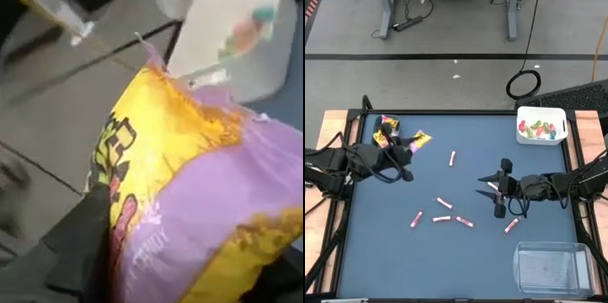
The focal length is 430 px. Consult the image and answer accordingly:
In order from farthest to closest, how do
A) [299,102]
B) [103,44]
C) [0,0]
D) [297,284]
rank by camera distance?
[0,0] → [103,44] → [299,102] → [297,284]

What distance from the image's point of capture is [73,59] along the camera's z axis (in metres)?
3.874

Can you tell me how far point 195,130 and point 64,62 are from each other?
13.386ft

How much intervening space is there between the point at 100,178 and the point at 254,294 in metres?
0.047

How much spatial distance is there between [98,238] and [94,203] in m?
0.016

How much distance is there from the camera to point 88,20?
163.18 inches

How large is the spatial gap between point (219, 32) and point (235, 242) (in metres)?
0.637

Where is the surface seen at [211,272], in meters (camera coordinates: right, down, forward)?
(0.009, 0.019, 0.068)

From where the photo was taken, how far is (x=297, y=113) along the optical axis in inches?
20.15

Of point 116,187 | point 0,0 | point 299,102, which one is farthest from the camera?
point 0,0

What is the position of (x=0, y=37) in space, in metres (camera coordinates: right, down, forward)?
(-1.816, -1.364, 4.992)

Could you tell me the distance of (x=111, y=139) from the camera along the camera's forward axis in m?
0.101

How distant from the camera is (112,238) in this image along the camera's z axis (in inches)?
3.30

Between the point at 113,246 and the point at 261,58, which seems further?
the point at 261,58

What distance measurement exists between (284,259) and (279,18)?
545mm

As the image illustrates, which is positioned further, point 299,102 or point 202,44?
point 202,44

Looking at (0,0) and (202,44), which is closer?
(202,44)

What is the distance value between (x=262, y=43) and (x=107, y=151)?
45.6cm

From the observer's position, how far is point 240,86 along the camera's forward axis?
1.810ft

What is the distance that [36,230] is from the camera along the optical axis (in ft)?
8.156

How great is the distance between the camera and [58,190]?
2.611 metres

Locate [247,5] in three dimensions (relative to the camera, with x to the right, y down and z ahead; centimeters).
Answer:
(14.1, -21.6, 65.2)

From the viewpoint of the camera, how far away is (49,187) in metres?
2.688
